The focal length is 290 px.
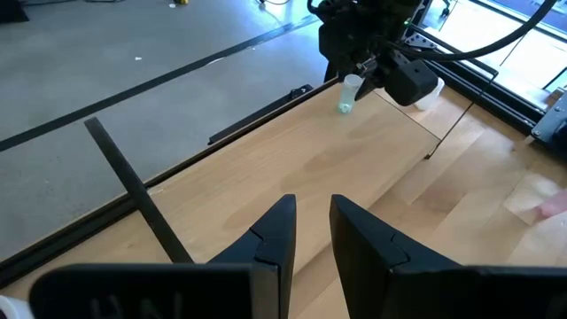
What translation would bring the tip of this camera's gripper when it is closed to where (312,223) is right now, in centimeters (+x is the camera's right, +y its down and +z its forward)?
(2.3, 5.8, 25.0)

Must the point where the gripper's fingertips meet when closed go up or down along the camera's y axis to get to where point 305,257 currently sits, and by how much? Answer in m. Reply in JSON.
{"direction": "down", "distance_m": 0.093}

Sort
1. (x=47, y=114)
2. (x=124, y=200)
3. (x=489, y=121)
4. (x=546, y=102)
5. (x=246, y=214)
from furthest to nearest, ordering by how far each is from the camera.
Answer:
1. (x=47, y=114)
2. (x=546, y=102)
3. (x=489, y=121)
4. (x=124, y=200)
5. (x=246, y=214)

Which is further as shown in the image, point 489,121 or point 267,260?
point 489,121

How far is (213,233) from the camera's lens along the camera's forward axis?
0.343 m

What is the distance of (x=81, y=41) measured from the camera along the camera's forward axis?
203.0cm

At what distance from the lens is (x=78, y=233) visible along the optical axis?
14.29 inches

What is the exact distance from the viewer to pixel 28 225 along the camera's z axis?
4.015 feet

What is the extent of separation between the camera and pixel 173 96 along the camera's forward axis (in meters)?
1.776

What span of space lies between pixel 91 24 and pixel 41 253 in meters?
2.461

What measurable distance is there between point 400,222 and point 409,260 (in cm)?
39.4

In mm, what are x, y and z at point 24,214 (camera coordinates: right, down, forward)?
(-1155, 233, 1251)

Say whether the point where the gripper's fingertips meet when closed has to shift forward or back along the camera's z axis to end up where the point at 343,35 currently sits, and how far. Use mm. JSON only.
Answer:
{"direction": "forward", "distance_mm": 217}

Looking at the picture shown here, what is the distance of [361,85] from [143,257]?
14.84 inches

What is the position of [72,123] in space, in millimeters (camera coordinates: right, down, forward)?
(-1190, -213, 1579)

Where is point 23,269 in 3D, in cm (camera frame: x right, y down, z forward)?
(-31.2, 12.8, 33.7)

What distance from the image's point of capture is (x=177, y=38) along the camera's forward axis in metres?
2.148

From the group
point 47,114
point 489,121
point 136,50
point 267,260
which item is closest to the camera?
point 267,260

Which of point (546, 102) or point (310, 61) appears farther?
point (310, 61)

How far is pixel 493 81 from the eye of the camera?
2.017 feet

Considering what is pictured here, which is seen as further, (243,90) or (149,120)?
(243,90)

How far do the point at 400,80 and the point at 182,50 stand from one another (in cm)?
207.5

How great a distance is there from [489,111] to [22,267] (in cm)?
80.6

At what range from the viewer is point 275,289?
0.195 ft

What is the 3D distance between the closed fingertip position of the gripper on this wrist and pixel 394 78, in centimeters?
28.7

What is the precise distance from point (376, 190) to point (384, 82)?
143 mm

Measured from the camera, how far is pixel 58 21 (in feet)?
7.015
